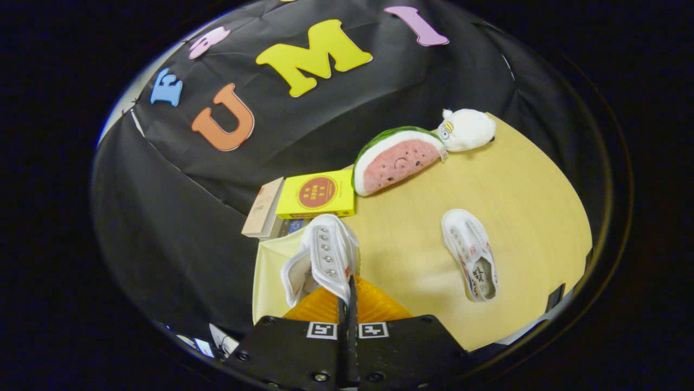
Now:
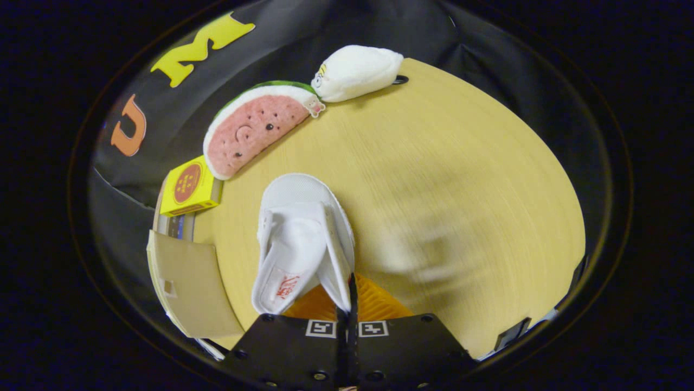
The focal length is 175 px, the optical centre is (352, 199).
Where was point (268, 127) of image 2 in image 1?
[417, 163]
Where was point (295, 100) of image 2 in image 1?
[435, 148]
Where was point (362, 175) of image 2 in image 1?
[482, 202]
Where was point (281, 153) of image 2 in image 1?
[421, 183]
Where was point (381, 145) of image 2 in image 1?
[488, 186]
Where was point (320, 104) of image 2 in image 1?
[445, 152]
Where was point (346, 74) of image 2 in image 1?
[467, 134]
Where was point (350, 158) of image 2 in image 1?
[473, 192]
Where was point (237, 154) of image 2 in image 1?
[390, 178]
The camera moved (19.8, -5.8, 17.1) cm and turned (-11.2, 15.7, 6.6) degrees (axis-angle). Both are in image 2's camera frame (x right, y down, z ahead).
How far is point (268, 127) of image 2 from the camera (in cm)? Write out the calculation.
Match in image 1: (417, 163)
Lens distortion: too large to triangulate
Depth by eye ≈ 27.9 cm
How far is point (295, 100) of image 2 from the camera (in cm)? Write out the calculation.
Match in image 1: (435, 148)
Lens distortion: too large to triangulate
Depth by eye ≈ 26.6 cm
